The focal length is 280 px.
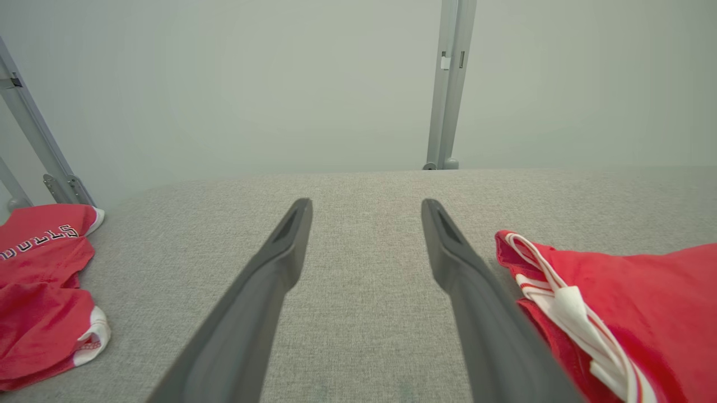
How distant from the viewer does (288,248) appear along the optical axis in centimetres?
7.9

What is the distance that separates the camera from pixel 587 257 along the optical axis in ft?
0.669

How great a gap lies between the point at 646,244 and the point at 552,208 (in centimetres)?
8.5

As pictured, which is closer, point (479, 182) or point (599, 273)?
point (599, 273)

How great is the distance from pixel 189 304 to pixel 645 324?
0.302 metres

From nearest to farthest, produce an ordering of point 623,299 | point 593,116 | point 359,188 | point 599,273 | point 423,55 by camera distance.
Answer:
point 623,299, point 599,273, point 359,188, point 423,55, point 593,116

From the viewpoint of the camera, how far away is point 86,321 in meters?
0.188

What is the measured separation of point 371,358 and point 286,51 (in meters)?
0.598

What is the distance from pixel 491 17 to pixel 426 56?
6.01 inches

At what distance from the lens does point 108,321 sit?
0.664 feet

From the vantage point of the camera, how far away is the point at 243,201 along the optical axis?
339mm

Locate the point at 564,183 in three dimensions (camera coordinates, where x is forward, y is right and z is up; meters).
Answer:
(0.361, 0.278, 0.013)

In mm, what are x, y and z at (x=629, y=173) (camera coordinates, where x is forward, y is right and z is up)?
(390, 403, 29)

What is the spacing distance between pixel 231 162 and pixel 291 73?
28.3cm

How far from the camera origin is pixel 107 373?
0.555 ft

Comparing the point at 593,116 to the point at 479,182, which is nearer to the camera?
the point at 479,182

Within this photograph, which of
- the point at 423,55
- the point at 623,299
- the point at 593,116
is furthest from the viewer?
the point at 593,116

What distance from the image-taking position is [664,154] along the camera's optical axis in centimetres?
72.0

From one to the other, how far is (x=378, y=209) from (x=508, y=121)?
547 mm

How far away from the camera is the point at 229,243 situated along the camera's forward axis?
27.1cm

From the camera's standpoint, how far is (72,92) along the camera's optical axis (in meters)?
0.607

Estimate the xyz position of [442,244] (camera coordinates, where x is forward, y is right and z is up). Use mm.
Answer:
(83, 26, -16)

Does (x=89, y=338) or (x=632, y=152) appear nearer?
(x=89, y=338)
